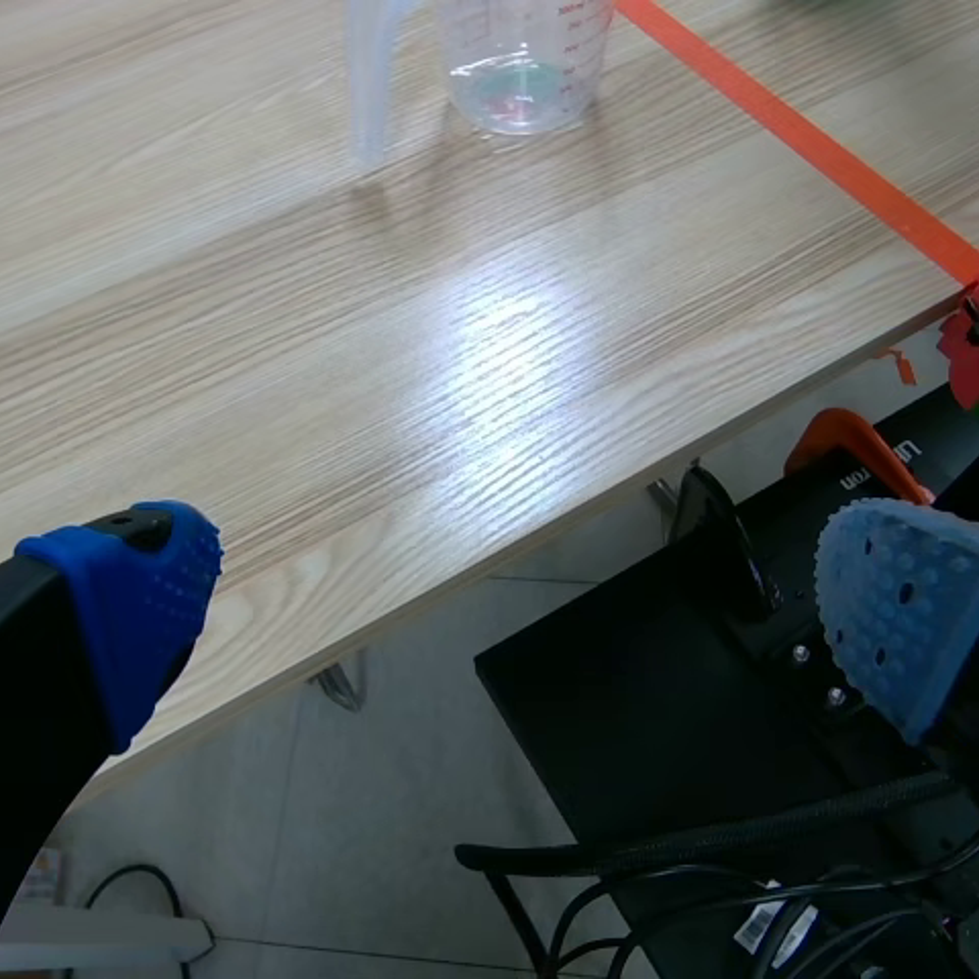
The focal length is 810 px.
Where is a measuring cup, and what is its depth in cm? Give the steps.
Location: (523, 60)
Endpoints: (445, 67), (600, 67)
Apparent size = 600 - 445 = 155 px
Real size ~ 7.1 cm
Depth = focal length * real size / apparent size = 810 * 7.1 / 155 = 37.1 cm
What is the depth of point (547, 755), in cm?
48.0
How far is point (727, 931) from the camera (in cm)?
41.9
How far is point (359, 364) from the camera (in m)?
0.326
